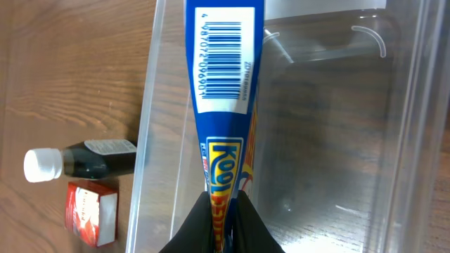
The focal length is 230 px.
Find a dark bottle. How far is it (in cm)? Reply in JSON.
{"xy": [94, 159], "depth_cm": 22.9}
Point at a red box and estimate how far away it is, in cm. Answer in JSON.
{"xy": [93, 199], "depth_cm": 29.0}
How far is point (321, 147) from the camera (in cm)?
17.2
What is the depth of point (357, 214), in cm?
15.8
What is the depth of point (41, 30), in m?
0.48
